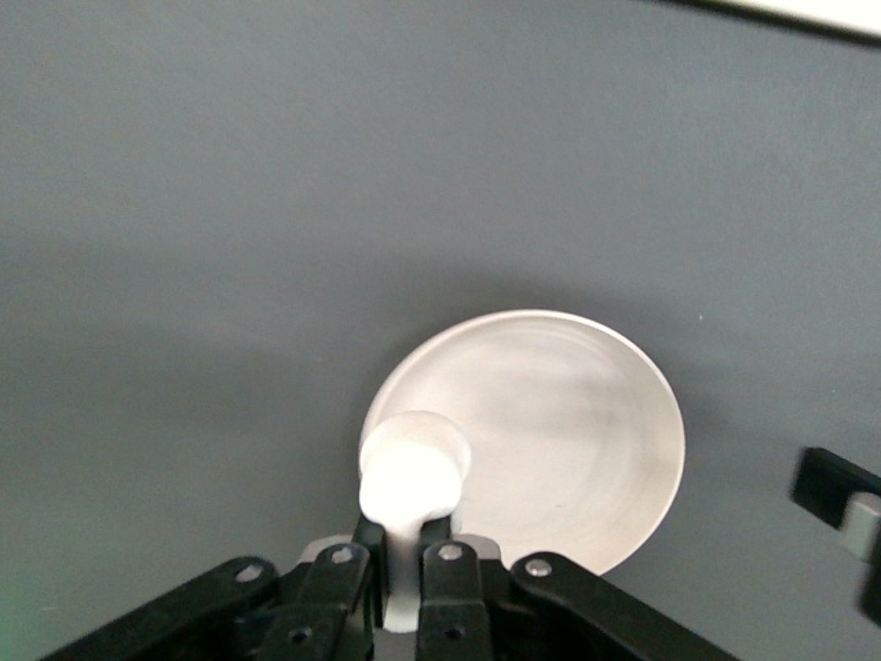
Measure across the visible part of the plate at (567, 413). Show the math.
Real span ≈ 18.3 cm
Opposite edges: (435, 336), (652, 532)
Span in the image = √((652 - 435)² + (532 - 336)²) = 292 px
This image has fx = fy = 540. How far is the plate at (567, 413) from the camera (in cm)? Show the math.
Distance = focal length · real span / span in the image = 540 · 18.3 / 292 = 33.8 cm
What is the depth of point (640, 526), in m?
0.333
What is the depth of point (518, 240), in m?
0.309
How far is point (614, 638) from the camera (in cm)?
9.1
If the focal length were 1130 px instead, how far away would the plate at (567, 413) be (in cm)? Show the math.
Distance = focal length · real span / span in the image = 1130 · 18.3 / 292 = 70.8 cm
